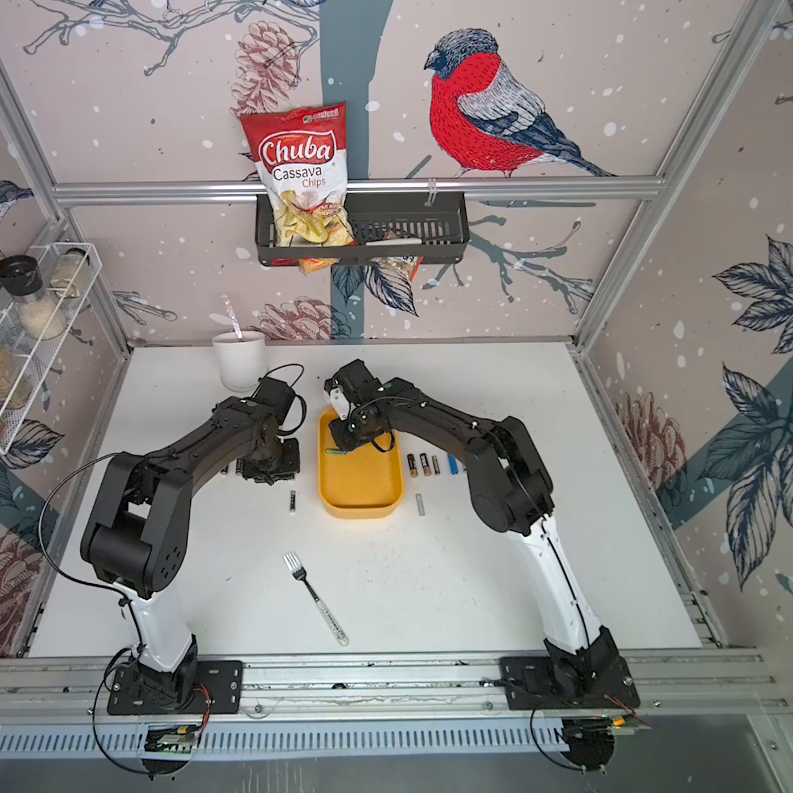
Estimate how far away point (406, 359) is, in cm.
120.7
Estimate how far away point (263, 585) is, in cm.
85.5
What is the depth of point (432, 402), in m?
0.73
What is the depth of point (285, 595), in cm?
83.9
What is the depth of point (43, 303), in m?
0.79
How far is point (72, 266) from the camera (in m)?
0.88
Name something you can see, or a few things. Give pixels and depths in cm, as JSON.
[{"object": "silver metal fork", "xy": [295, 567], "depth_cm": 86.9}, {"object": "clear acrylic spice rack", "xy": [37, 299], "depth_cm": 77.1}, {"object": "white ceramic cup", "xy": [240, 361], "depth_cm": 108.2}, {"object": "small clear spice jar", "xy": [71, 265], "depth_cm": 88.4}]
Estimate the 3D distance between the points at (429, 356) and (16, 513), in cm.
94.1
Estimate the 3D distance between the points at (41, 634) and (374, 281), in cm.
96.6
